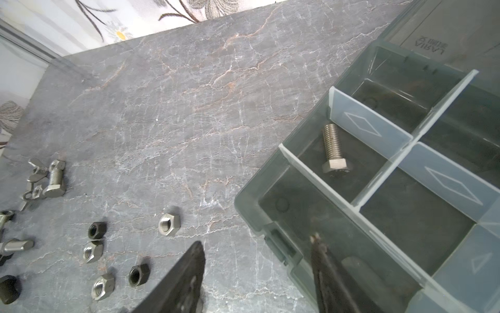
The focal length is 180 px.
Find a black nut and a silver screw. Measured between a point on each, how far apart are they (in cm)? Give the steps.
Black nut: at (139, 272), depth: about 21.5 cm
Silver screw: at (336, 163), depth: about 16.2 cm
Difference in the image plane: about 25.0 cm
Depth difference = 21.5 - 16.2 = 5.3 cm
Straight-line distance = sqrt(difference in the image plane^2 + depth difference^2) = sqrt(25.0^2 + 5.3^2) = 25.6 cm
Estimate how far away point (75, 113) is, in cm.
39.5
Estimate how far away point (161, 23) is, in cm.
39.6
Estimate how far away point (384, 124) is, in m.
0.14
